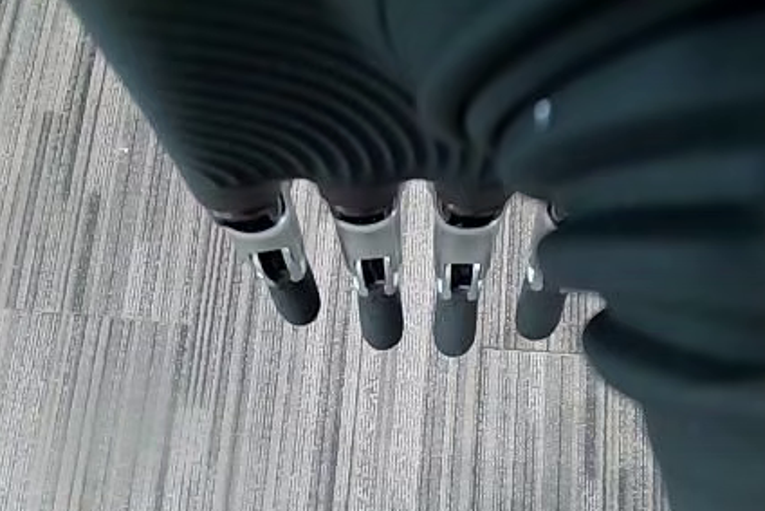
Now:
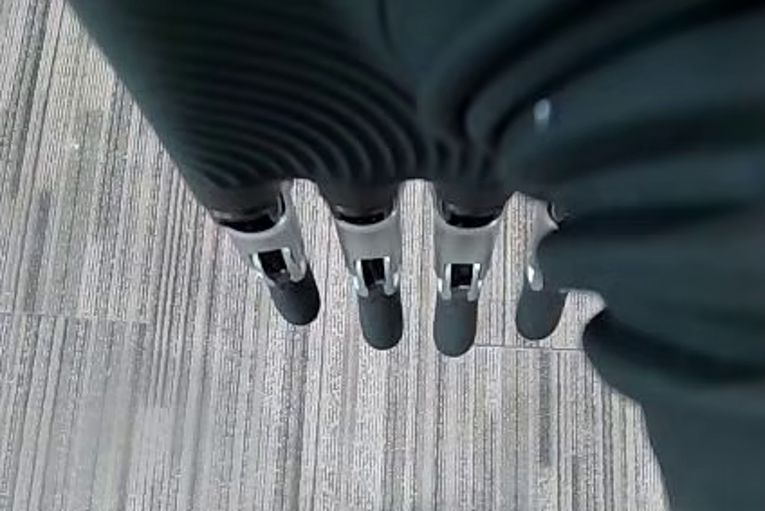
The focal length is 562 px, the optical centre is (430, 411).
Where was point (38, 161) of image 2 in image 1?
[89, 165]
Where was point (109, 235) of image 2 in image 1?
[154, 237]
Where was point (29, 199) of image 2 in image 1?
[80, 202]
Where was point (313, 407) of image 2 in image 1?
[349, 411]
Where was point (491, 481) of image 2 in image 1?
[532, 492]
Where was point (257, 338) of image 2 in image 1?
[295, 340]
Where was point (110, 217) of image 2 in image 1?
[157, 220]
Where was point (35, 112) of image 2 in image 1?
[87, 117]
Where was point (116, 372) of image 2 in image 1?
[157, 372]
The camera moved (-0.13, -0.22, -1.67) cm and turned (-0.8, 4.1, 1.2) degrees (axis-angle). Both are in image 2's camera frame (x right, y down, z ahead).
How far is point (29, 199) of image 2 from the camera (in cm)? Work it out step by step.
Match in image 1: (80, 202)
Lens distortion: small
With the camera's turn undone = (80, 202) rotated by (0.8, -4.1, -1.2) degrees = (15, 191)
Parallax in x = 15 - 29 = -14 px
Pixels from centre = 15 - 430 = -415 px
Depth = (focal length * move right - pixels from centre * move ahead) / parallax = (562 * (-0.13) - (-415) * (-1.67)) / (-14) = (-73.06 - 693.05) / (-14) = -766.11 / (-14) = 54.7 cm
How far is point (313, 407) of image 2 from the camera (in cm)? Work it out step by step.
Match in image 1: (349, 411)
Lens distortion: small
With the camera's turn undone = (349, 411) rotated by (0.8, -4.1, -1.2) degrees = (307, 405)
Parallax in x = 307 - 313 = -6 px, too small to triangulate
Estimated depth: about 54.3 cm
